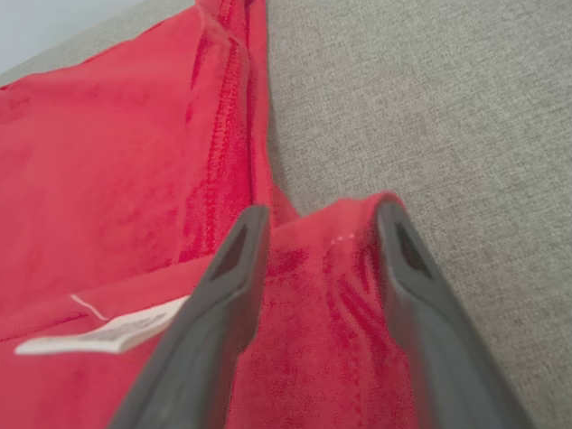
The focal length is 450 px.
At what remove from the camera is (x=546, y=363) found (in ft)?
0.330

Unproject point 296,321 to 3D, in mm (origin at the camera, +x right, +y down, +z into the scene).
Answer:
(3, 30, 125)

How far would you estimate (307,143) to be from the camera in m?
0.165

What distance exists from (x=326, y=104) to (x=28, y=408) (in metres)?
0.148

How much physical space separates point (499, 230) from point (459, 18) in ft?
0.316

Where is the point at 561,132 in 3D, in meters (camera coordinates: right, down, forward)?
(0.084, -0.025, 0.126)

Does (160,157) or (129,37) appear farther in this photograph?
(129,37)

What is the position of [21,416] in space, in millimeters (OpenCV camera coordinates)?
(-87, 67, 156)

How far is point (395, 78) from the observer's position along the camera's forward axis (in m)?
0.164

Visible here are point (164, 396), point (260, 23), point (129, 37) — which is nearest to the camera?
point (164, 396)

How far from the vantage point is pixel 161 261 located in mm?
165

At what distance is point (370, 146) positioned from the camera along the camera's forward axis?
152mm

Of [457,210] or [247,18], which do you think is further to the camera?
[247,18]

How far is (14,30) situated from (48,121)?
0.333 meters

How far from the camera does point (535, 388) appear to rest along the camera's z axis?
0.099m

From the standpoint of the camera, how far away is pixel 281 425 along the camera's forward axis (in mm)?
117

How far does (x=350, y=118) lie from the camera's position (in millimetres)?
162

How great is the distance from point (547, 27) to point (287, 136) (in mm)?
103

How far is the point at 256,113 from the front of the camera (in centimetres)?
18.0

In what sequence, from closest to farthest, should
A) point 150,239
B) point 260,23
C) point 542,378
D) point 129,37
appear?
point 542,378 < point 150,239 < point 260,23 < point 129,37

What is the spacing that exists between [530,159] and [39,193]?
0.209 metres

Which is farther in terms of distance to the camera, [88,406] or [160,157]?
[160,157]
